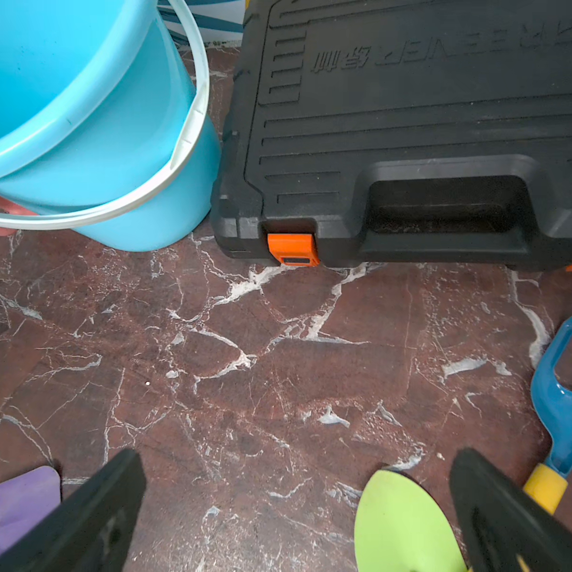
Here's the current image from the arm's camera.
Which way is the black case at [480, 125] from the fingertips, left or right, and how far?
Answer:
right: 13.2 cm
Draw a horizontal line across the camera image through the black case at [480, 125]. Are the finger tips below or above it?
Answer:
below
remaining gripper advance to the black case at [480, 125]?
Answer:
approximately 19.3 cm
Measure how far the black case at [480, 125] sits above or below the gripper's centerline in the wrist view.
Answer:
up: 7.9 cm
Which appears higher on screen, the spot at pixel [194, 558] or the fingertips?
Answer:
the fingertips
